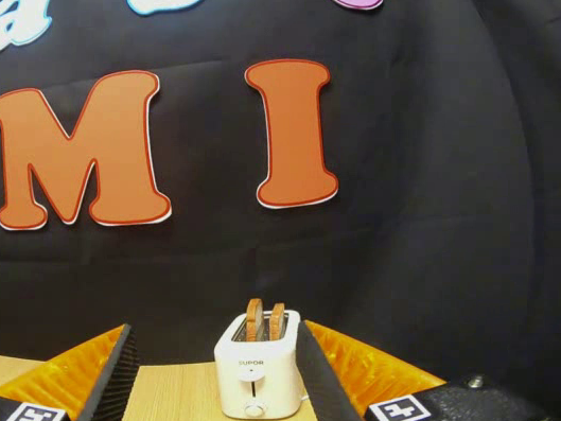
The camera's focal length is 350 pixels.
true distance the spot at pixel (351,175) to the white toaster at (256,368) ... 42.8 cm
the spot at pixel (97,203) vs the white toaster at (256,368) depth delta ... 12.0 cm
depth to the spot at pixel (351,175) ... 65.2 cm
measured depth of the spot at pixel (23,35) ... 50.5 cm
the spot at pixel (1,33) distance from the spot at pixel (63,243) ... 61.1 cm
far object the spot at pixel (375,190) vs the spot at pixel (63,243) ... the spot at pixel (375,190)
